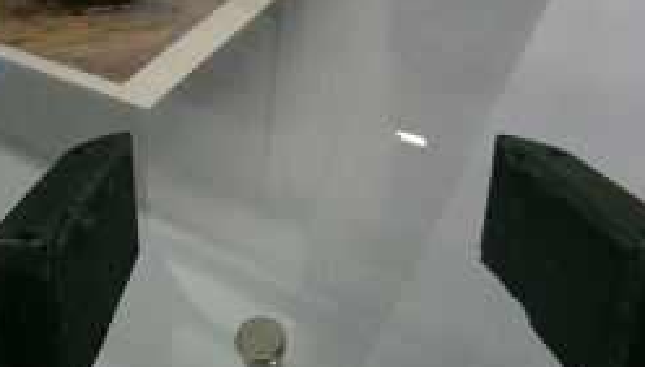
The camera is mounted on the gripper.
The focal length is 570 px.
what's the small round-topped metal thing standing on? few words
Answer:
a pale, shiny surface
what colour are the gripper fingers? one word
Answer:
Black
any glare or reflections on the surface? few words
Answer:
yes, reflections and a bright glint
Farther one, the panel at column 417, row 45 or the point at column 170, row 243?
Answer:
panel at column 417, row 45
